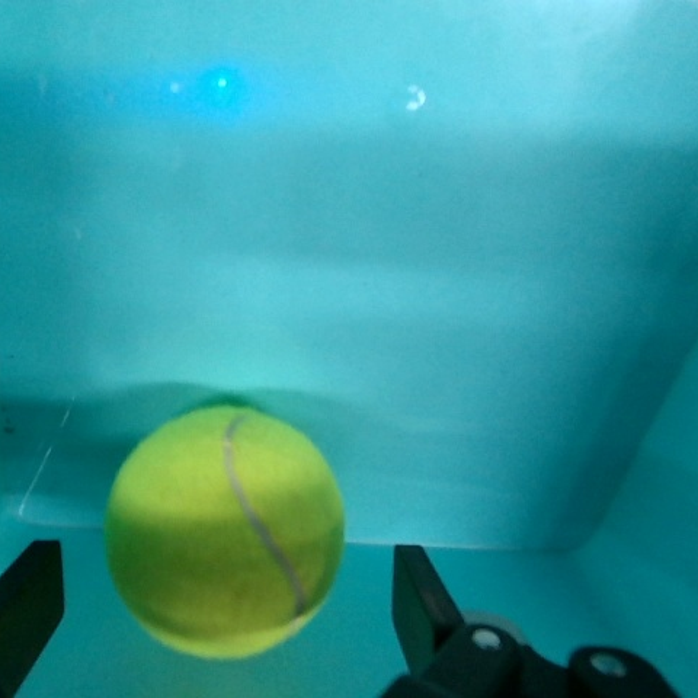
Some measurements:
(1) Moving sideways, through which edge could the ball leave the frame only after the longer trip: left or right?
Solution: right
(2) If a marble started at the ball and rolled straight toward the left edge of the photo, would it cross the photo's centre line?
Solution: no
